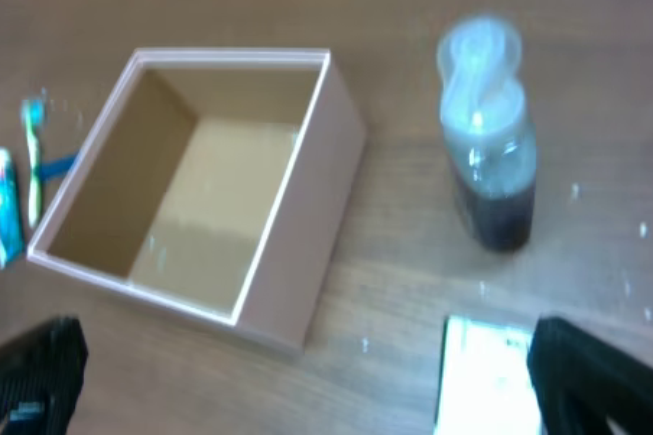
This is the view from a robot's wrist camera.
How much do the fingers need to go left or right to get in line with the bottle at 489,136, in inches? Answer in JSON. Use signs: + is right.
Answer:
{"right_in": 3.5}
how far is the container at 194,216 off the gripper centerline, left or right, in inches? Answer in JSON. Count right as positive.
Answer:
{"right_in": -3.9}
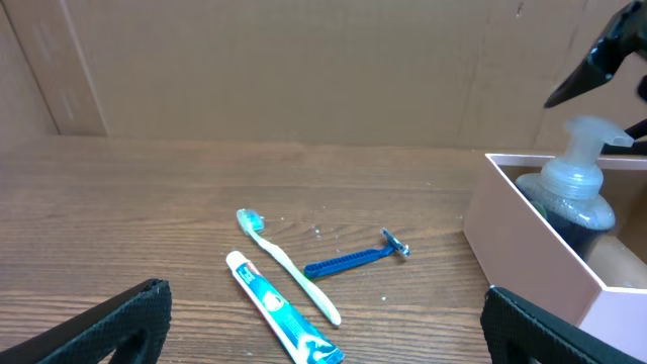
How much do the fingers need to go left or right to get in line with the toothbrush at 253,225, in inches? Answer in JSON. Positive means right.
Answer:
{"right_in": -3.3}
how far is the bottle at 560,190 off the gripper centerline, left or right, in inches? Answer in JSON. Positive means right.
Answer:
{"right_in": 7.4}
